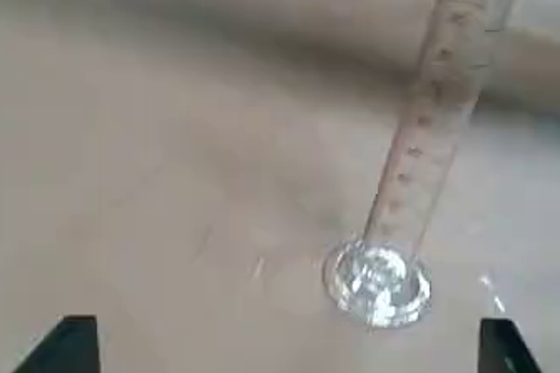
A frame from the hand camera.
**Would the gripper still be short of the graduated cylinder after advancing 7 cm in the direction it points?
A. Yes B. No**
A. Yes

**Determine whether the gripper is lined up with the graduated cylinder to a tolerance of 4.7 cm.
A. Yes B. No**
B. No

